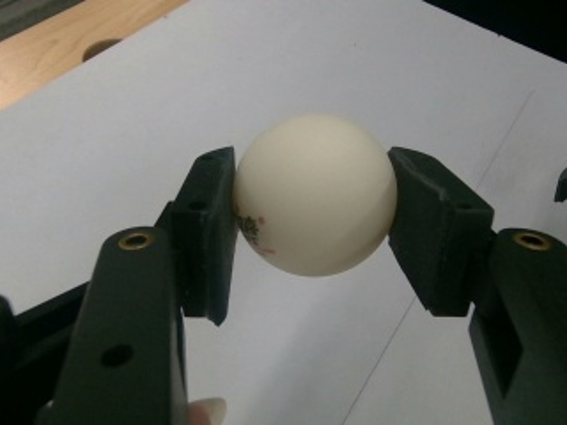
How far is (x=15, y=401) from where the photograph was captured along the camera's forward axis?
0.202ft

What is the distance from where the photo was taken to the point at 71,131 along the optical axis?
0.884 ft

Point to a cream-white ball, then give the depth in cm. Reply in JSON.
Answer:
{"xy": [316, 192], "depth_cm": 9.6}

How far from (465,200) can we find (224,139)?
21.6 centimetres

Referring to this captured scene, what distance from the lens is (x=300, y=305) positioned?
21.5 centimetres

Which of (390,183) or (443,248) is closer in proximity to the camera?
(443,248)

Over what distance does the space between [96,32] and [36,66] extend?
0.065 metres

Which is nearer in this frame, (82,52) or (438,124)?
(438,124)

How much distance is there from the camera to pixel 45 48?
13.57 inches

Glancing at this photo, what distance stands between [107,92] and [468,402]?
1.024 feet

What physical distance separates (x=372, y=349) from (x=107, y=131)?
22.6 centimetres

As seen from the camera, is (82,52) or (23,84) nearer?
(23,84)

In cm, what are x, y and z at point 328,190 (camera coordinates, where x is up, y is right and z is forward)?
(0.6, 1.1, 9.6)

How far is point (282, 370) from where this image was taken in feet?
0.643

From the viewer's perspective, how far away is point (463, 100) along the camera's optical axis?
31.8cm

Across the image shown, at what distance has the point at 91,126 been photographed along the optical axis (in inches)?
10.77

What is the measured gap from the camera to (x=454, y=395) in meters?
0.195

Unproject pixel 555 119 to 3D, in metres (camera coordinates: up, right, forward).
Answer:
(0.076, 0.223, 0.311)
